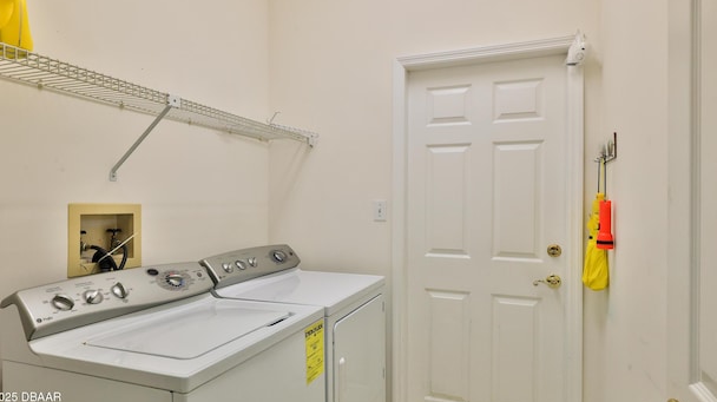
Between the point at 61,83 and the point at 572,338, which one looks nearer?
the point at 61,83

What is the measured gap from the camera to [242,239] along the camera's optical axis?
87.4 inches

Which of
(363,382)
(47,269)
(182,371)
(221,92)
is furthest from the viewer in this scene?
(221,92)

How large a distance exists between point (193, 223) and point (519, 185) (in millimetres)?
1583

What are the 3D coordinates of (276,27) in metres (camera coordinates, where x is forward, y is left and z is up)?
(2.47, 0.50, 1.05)

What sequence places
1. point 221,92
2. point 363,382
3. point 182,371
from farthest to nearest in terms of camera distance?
point 221,92 > point 363,382 > point 182,371

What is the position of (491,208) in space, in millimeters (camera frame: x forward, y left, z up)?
(2090, -681, -37)

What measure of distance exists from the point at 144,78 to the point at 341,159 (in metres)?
1.05

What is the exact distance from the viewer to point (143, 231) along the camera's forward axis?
1627 mm

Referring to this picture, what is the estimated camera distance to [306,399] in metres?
1.27

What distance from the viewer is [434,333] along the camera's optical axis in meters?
2.19

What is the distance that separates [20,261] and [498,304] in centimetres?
196

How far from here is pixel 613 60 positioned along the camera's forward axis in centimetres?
160

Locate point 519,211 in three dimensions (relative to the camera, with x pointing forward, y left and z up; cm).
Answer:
(204, -81, -5)

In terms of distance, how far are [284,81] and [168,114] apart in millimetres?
873

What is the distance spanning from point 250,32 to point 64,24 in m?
1.10

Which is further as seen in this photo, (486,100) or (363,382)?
(486,100)

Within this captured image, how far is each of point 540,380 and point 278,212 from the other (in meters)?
1.66

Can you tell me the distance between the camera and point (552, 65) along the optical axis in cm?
199

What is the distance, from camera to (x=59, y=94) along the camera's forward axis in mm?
1340

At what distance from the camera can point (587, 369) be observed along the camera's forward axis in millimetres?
1888

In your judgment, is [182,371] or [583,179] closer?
[182,371]

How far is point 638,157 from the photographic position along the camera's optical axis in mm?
1217
